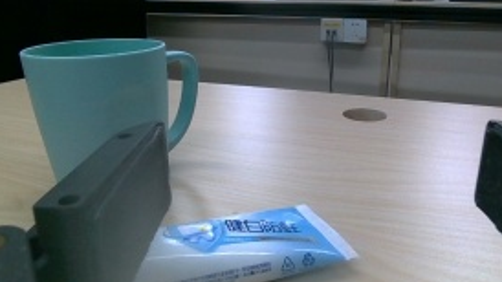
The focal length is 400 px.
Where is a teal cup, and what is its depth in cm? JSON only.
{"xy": [96, 79], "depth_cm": 22.6}
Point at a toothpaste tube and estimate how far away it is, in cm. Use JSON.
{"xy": [220, 255], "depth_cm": 18.0}
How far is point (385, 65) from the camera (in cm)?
148.0
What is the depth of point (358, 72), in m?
1.519
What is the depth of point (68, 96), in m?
0.226
